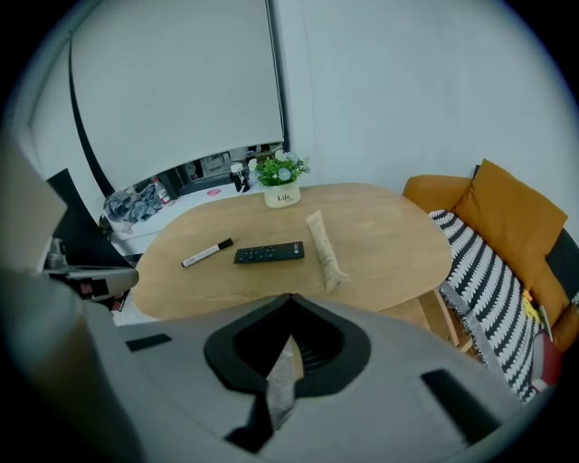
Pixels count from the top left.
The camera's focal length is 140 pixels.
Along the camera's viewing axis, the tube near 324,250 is 28.5 centimetres out.
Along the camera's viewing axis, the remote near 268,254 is 27.9 centimetres out.
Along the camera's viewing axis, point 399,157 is 60.4 centimetres out.
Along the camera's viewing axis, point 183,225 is 44.5 centimetres out.
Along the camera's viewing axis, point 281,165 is 36.2 centimetres out.
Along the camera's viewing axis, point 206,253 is 30.8 centimetres out.
